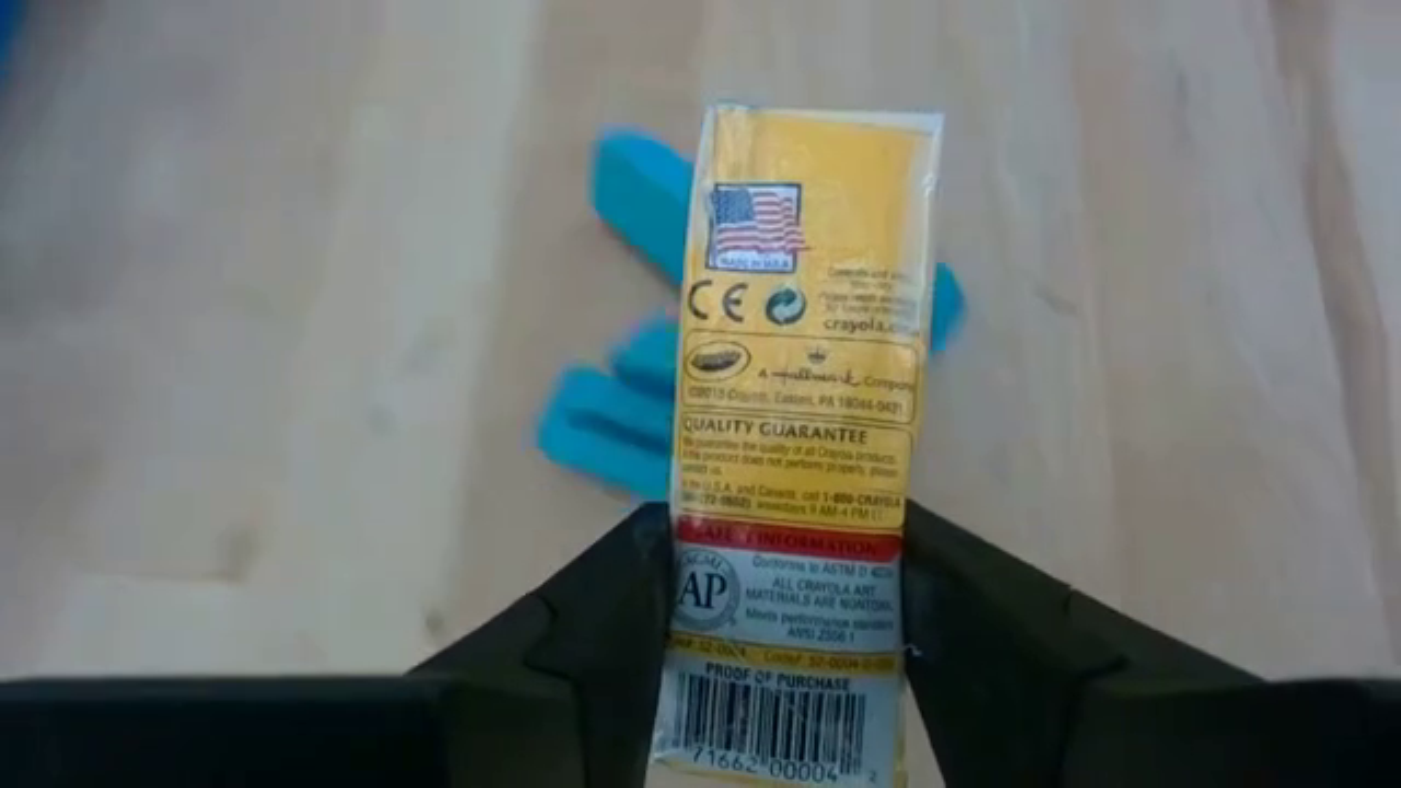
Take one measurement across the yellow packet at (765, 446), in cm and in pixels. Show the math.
True size: about 3.2 cm
Opposite edges: (672, 441), (910, 454)
Size in the image = sqrt((910 - 672)^2 + (454 - 441)^2) = 238 px
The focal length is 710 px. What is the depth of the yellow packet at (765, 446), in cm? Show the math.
Depth = focal length * true size / size in the image = 710 * 3.2 / 238 = 9.5 cm
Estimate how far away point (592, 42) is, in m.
0.198
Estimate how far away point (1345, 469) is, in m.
0.147
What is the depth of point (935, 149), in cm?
9.5
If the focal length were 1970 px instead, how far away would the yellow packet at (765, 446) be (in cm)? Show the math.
Depth = focal length * true size / size in the image = 1970 * 3.2 / 238 = 26.5 cm
